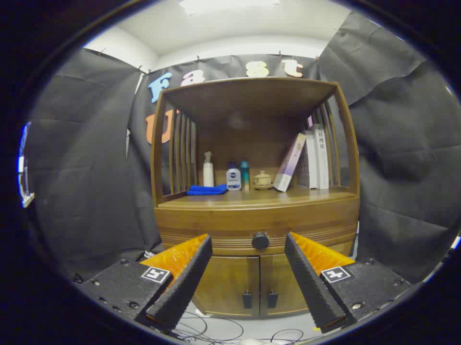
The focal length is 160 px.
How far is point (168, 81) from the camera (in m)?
0.988
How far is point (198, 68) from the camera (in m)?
1.002
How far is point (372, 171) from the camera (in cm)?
71.9
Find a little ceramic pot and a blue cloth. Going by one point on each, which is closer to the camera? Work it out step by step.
Little ceramic pot: pixel (261, 182), depth: about 61.6 cm
Blue cloth: pixel (198, 189), depth: about 54.7 cm
Depths: 54.7 < 61.6
Closer to the camera: blue cloth
